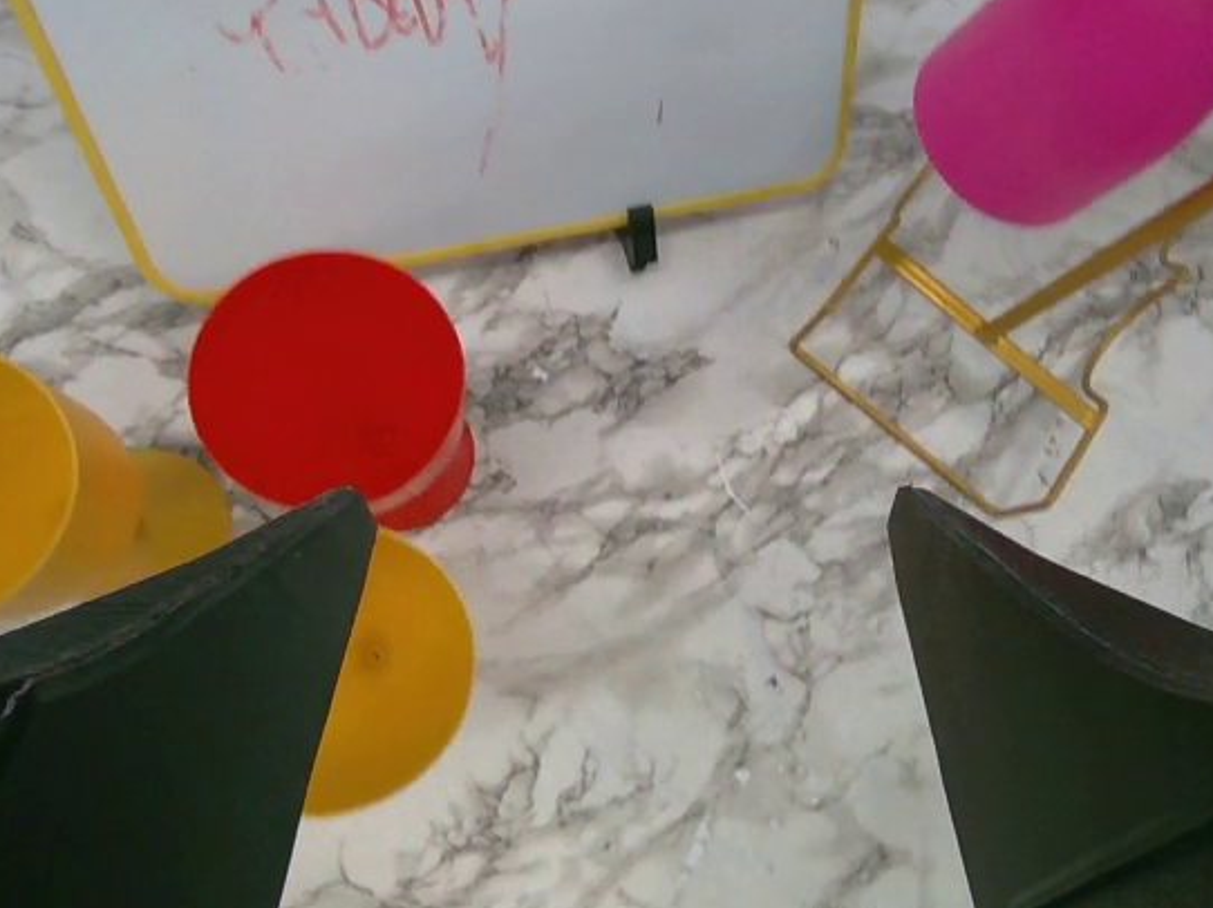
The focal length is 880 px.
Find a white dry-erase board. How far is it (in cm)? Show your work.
Location: (410, 57)
Edge pixels: (48, 74), (851, 74)
Span in pixels = 851 - 48 = 803 px
Real span: about 35.2 cm
Depth = focal length * real span / span in pixels = 880 * 35.2 / 803 = 38.6 cm
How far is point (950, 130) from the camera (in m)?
0.307
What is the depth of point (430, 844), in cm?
39.4
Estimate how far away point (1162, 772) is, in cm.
6.9
